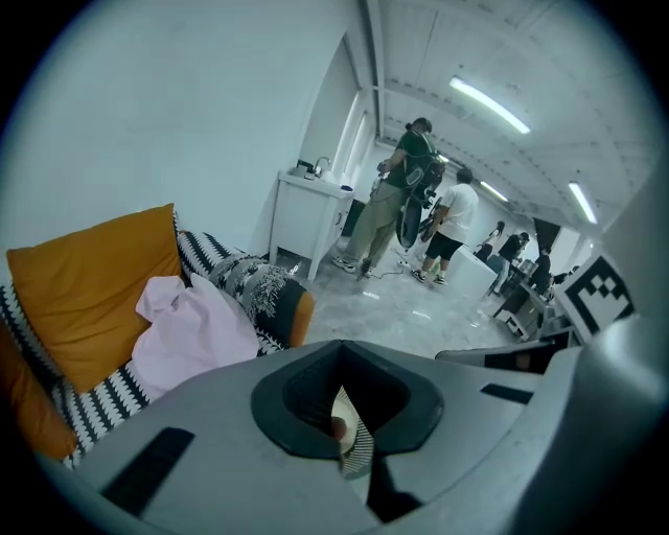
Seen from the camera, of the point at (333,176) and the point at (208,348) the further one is the point at (333,176).
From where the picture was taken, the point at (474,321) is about 1.61 metres away.
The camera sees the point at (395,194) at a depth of 1.21 metres.
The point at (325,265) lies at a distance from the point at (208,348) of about 1.41 metres.
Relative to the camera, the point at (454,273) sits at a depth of 2.18 metres.
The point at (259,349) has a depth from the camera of 0.41 metres.
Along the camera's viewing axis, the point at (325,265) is 1.66 metres out.
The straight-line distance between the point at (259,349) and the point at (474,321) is 2.36 metres.
